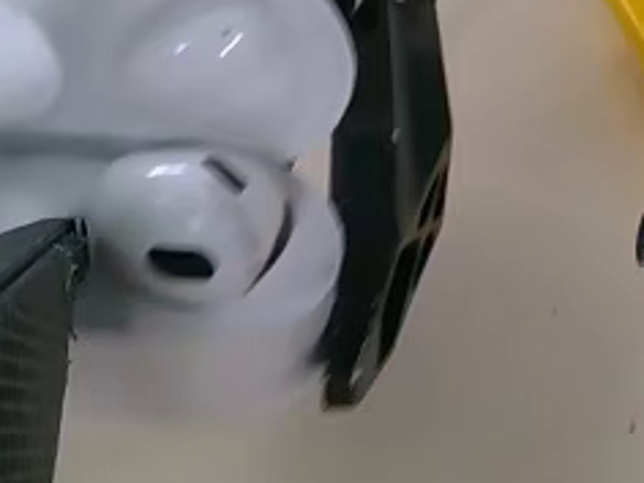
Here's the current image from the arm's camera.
What width must the gripper clear to close on the earbud seen at [186, 225], in cm? No need to be exact. Don't use digits. -> two centimetres
